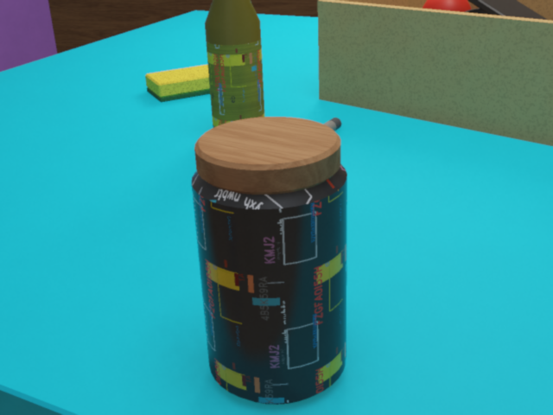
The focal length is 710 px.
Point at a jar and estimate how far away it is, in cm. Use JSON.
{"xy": [272, 256], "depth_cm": 33.3}
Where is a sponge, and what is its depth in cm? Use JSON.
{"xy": [178, 83], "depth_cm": 89.4}
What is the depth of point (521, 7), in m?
0.774
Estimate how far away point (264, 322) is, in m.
0.349
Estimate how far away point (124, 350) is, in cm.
42.7
